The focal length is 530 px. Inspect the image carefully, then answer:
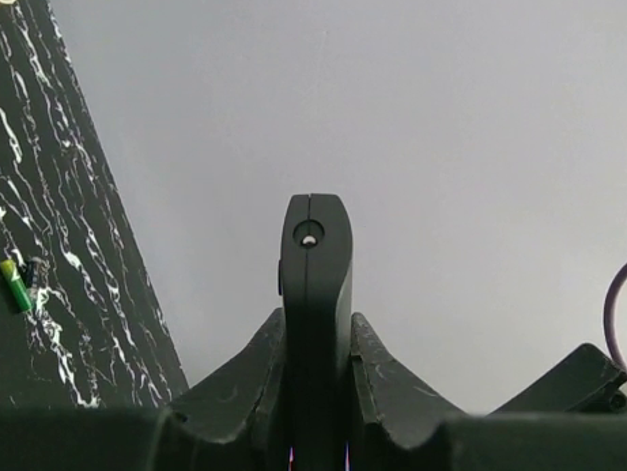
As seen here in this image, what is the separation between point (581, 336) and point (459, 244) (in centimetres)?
23.5

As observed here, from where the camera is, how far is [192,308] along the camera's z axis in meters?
0.791

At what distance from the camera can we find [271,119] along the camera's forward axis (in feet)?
2.519

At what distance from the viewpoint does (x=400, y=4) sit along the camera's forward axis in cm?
74.9

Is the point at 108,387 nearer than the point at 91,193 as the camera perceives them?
Yes

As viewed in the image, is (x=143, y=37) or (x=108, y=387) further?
(x=143, y=37)

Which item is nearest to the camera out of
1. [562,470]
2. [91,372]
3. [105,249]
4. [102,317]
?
[562,470]

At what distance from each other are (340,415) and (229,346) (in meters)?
0.713

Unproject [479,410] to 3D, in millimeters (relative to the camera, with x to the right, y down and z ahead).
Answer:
(254, 267, 793)

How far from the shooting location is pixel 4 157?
1.567ft

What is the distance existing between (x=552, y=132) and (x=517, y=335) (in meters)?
0.301

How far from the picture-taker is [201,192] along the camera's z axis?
0.778 meters

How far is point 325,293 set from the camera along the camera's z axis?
3.65 inches

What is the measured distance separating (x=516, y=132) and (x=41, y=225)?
61.8 cm

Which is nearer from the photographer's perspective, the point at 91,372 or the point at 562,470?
the point at 562,470

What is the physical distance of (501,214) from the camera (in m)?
0.768

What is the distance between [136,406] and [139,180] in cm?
34.5

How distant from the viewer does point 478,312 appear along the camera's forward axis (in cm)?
78.2

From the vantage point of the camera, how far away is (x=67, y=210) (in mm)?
558

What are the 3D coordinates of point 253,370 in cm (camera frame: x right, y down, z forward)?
(-1.1, 2.6, 10.0)

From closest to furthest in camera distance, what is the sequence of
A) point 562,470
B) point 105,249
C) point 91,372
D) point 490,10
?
point 562,470 → point 91,372 → point 105,249 → point 490,10

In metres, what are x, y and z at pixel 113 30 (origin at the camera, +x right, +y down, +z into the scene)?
(-0.283, -0.290, 0.763)

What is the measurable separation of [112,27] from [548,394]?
2.483 ft
